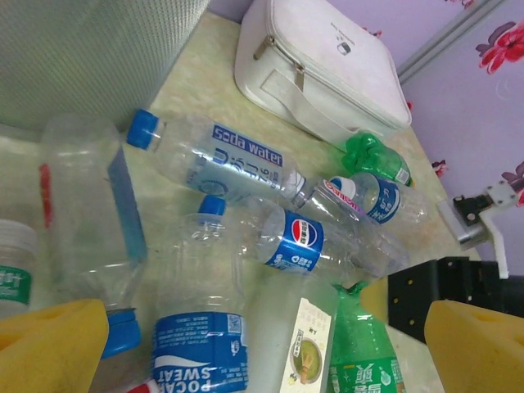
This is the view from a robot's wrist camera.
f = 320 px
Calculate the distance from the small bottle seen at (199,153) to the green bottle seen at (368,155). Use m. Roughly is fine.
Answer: 0.25 meters
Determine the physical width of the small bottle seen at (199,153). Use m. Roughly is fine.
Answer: 0.06 meters
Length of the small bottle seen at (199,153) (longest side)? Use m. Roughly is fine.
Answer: 0.16 meters
